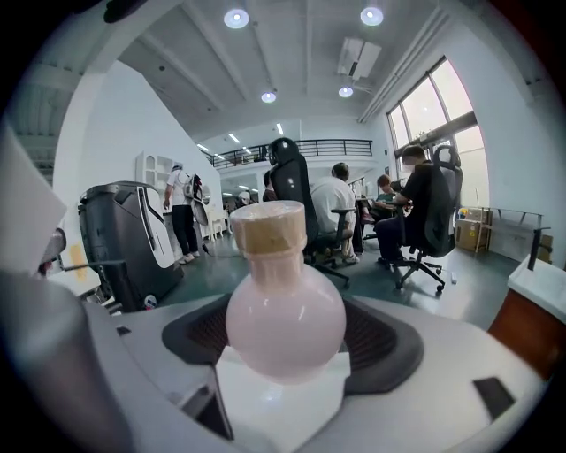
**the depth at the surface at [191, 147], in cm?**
Close to 266.1 cm.

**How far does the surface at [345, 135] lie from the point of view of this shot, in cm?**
Looks like 527.0 cm.

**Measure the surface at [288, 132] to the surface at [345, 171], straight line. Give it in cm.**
Close to 599.9 cm.

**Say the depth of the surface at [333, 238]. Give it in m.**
I'd say 0.964 m.

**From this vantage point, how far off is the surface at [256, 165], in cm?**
Depth: 569.0 cm.

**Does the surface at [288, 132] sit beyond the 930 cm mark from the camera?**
no

